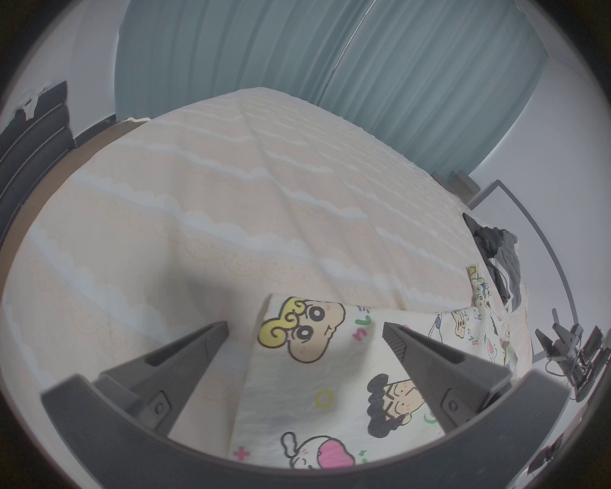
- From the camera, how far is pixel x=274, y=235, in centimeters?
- Maybe 12.6 cm.
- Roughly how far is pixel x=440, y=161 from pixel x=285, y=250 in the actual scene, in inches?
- They're about 72.6 in apart.
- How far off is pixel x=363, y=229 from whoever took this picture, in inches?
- The camera is 7.0 in from pixel x=363, y=229.
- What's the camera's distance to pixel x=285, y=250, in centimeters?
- 12.2 cm from the camera.
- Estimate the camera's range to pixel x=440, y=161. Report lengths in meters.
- It's about 1.178 m away.
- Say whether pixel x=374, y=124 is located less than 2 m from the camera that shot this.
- yes
